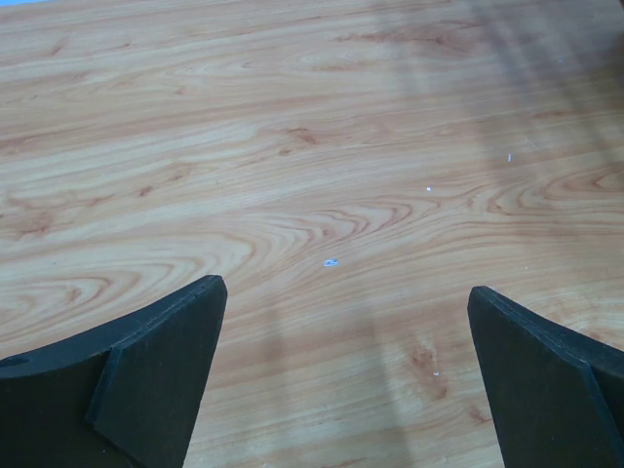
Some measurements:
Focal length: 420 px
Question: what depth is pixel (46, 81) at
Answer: Close to 36.4 cm.

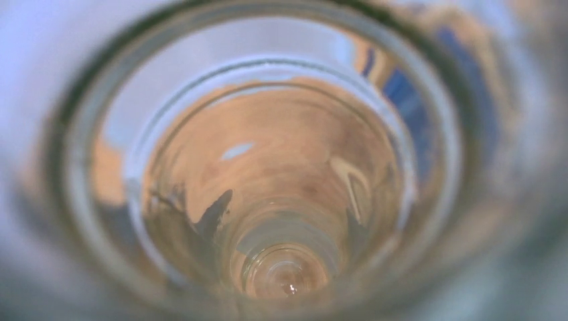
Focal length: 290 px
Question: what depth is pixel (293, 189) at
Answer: Close to 11.2 cm.

